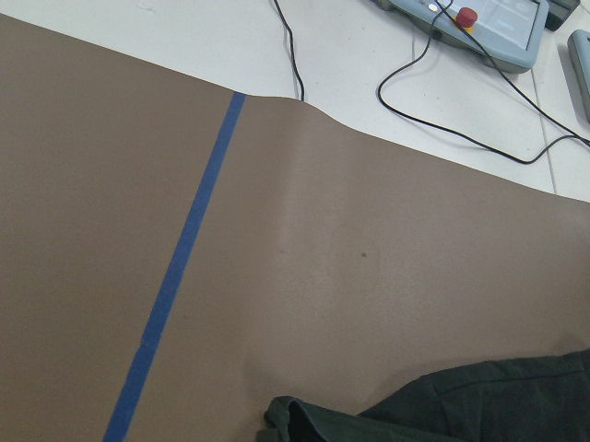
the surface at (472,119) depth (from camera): 58 centimeters
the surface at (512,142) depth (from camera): 58 centimeters
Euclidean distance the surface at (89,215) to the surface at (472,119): 51 centimeters
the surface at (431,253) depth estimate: 32 centimeters
